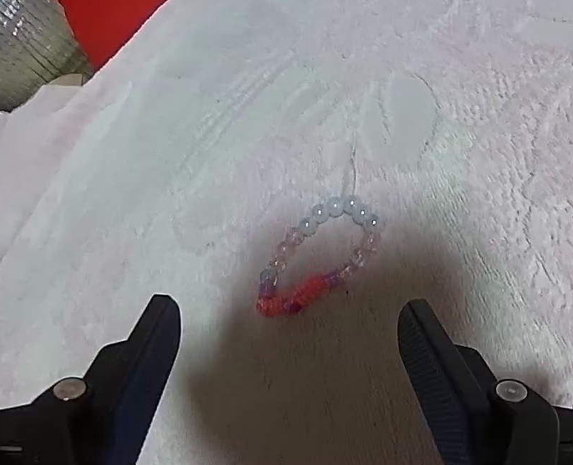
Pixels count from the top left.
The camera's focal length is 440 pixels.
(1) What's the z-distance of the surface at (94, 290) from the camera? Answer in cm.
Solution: About 28.3 centimetres.
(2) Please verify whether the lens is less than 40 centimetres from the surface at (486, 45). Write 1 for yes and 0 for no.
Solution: 1
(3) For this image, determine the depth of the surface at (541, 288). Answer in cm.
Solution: I'd say 12.7 centimetres.
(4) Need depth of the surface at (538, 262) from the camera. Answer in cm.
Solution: It's roughly 13.1 centimetres from the lens.
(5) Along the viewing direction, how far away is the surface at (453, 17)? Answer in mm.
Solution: Approximately 198 millimetres.
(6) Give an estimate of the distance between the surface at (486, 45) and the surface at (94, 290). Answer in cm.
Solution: The distance is about 28.2 centimetres.
